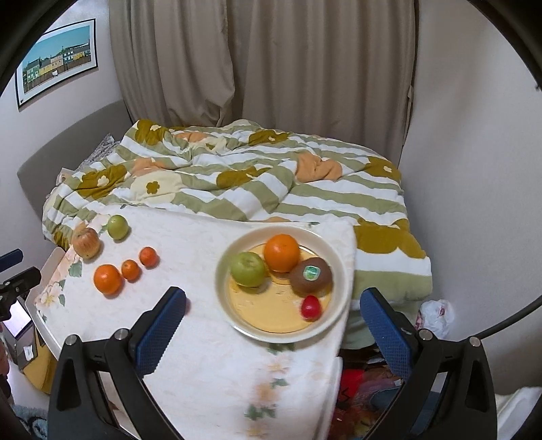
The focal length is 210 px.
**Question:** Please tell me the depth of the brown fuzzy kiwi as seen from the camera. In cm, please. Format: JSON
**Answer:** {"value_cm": 27.5}

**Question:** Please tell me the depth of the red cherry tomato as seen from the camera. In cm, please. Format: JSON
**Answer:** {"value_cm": 25.8}

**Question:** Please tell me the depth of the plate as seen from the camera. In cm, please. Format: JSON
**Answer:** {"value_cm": 35.1}

